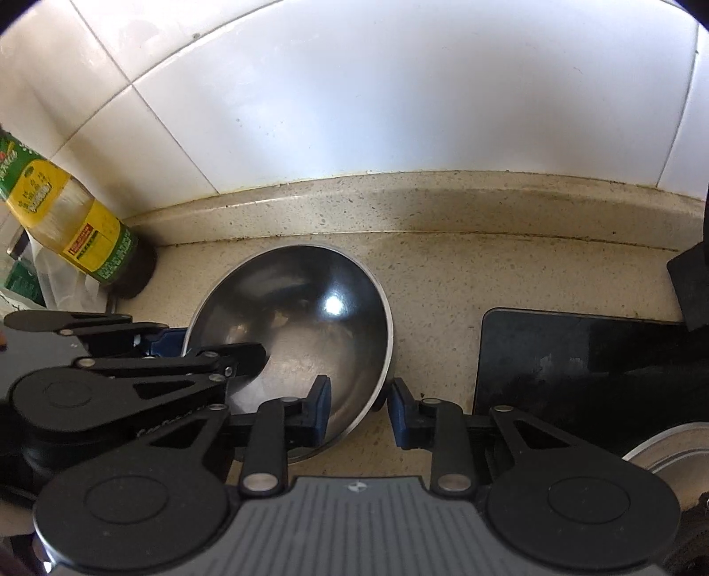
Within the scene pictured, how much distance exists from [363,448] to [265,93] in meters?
0.205

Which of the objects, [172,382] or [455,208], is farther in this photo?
[455,208]

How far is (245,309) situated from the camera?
17.2cm

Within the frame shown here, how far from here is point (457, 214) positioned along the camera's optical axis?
19.4cm

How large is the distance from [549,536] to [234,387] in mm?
165

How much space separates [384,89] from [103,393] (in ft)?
0.591

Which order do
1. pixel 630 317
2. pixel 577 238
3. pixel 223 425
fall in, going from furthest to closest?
pixel 577 238 > pixel 630 317 > pixel 223 425

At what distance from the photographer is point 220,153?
202 mm

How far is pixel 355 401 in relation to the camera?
0.148m

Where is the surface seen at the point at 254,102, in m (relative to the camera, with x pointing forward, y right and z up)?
(0.159, -0.059, 0.118)

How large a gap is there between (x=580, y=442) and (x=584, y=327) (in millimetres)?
117

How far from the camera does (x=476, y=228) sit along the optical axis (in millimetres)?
200

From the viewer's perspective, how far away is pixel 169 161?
21.2 cm

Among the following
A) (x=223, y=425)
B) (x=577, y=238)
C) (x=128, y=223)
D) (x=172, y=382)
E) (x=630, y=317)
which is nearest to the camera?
(x=223, y=425)

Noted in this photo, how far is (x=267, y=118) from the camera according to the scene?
0.554 ft

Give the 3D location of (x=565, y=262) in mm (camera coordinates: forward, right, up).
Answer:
(176, 131, 27)

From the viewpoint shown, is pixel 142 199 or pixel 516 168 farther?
pixel 142 199

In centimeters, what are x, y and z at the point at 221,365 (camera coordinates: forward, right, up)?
(12.7, -5.6, -2.5)

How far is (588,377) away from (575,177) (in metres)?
0.114

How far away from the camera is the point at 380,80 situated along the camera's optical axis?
5.36 inches

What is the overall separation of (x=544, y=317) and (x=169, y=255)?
13.18 inches

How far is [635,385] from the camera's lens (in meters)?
0.127

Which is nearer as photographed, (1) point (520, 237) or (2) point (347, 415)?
(2) point (347, 415)
